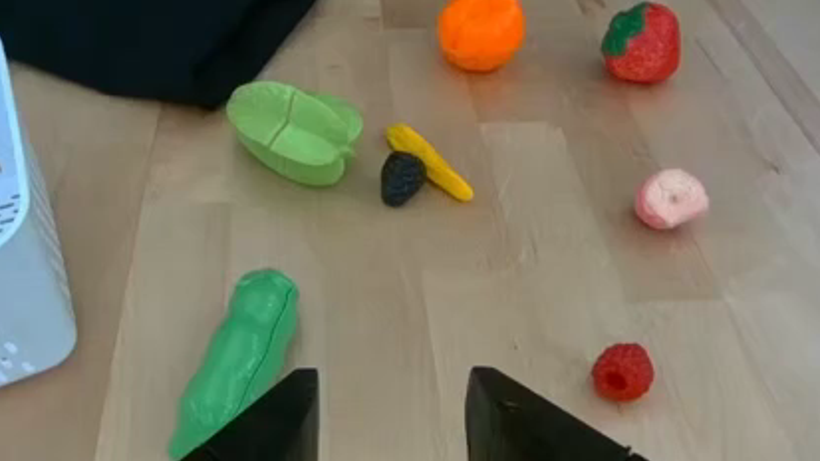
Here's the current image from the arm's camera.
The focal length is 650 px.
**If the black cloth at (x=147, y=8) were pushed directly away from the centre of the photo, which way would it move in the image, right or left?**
Left.

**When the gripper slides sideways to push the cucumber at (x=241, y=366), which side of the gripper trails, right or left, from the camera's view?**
Right.

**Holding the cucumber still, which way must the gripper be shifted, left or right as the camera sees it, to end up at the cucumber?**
Left.

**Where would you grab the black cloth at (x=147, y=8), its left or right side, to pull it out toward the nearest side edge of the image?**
Left.

